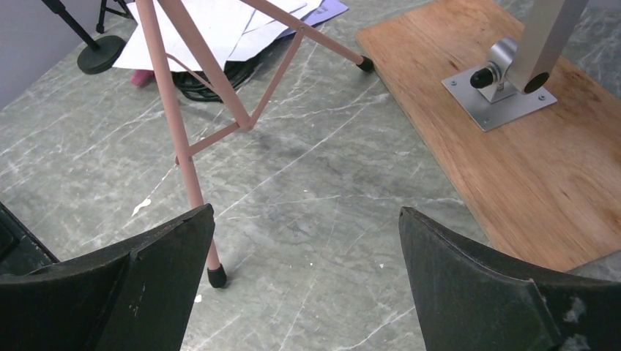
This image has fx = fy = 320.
Question: If someone accidentally deleted half the image and the part of the brown wooden board located at (512, 168) vanished, which half went, left or right?
A) right B) left
Answer: A)

Question: Relative to the metal bracket located at (501, 102), is a rightward gripper move in the camera view a move toward or away from it?
A) toward B) away from
Answer: A)

Question: In an image editor, if I drag the gripper horizontally until it overlaps the metal bracket located at (501, 102), which direction, left or right, do I drag?
A) right B) left
Answer: A)

